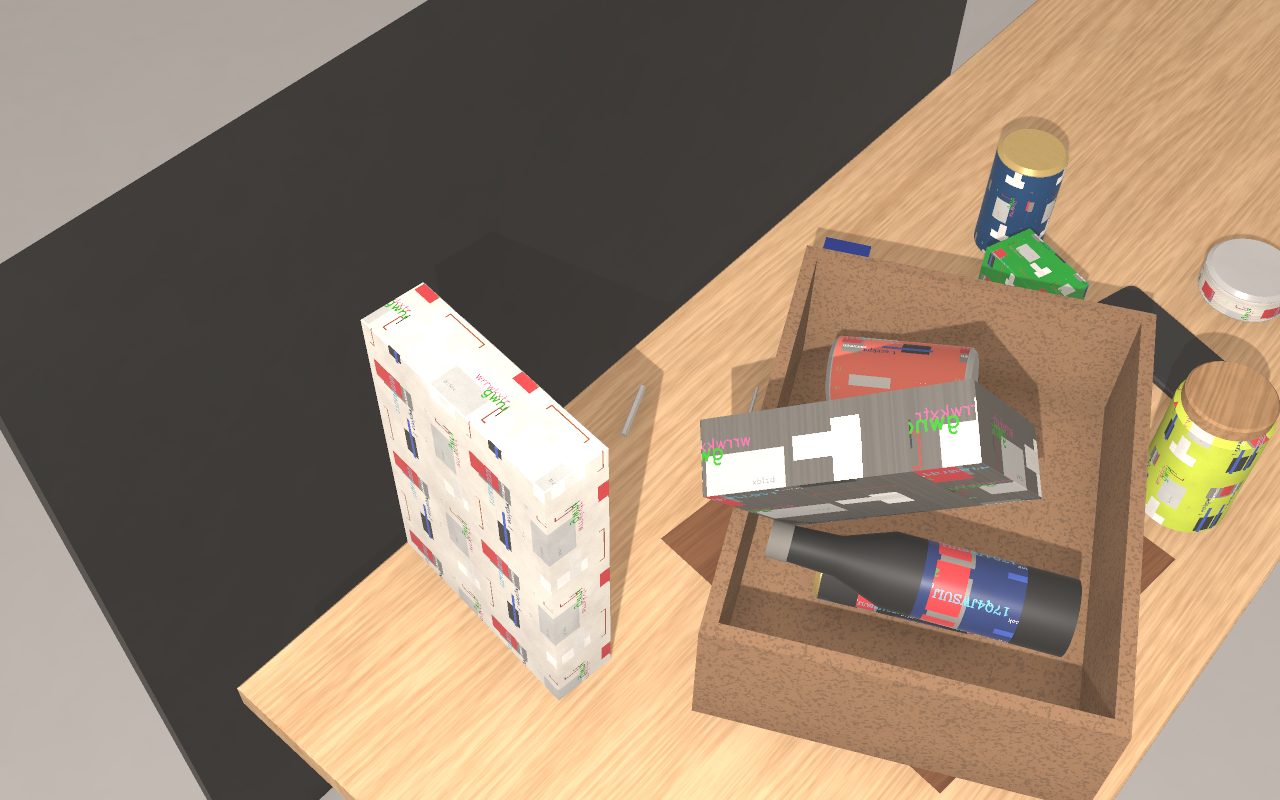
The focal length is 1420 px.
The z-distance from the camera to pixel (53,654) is 1.90 m.
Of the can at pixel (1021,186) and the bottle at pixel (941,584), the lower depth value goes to the bottle.
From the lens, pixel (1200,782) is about 1.80 m away.
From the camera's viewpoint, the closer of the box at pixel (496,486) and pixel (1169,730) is the box at pixel (496,486).
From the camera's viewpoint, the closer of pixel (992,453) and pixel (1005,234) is pixel (992,453).
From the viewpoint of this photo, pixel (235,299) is 1.16 m away.
